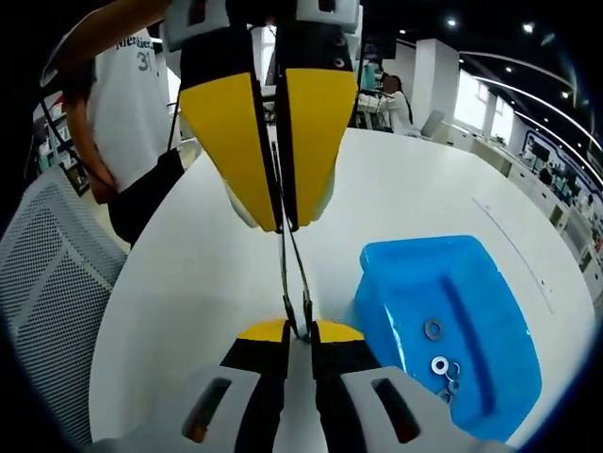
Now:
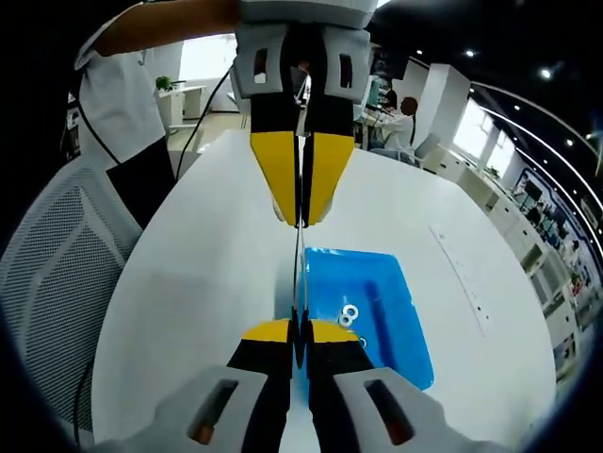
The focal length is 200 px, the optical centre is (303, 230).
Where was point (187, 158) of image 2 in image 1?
hidden
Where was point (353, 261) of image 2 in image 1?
[430, 252]
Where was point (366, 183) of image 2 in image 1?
[394, 160]
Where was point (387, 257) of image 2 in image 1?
[467, 238]
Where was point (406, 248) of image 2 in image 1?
[463, 226]
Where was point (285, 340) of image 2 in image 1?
on the gripper
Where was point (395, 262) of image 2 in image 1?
[478, 244]
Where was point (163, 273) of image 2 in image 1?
[152, 311]
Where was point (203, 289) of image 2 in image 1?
[207, 332]
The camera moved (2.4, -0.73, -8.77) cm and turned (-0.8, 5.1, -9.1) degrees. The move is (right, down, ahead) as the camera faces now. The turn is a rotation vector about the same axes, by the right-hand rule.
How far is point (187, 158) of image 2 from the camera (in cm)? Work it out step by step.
Same point in image 1: hidden, so can't triangulate
Depth by eye ~ 104.7 cm
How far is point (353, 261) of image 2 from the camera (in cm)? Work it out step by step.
Same point in image 1: (430, 252)
Lens distortion: too large to triangulate
Depth by eye ~ 23.0 cm
